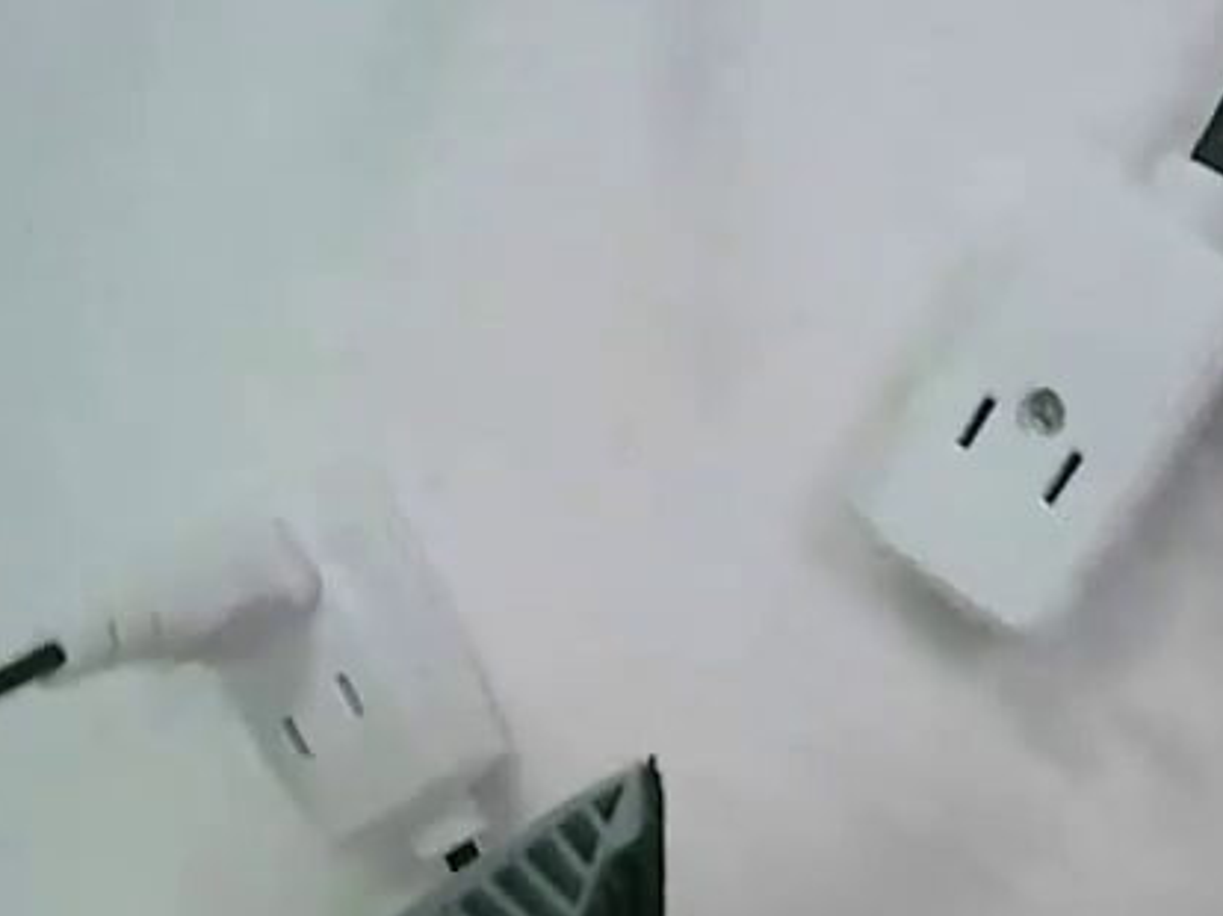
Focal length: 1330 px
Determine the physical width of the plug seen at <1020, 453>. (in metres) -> 0.030
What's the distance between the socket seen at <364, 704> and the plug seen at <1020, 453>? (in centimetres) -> 9.9
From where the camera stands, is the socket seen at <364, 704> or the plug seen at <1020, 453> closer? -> plug
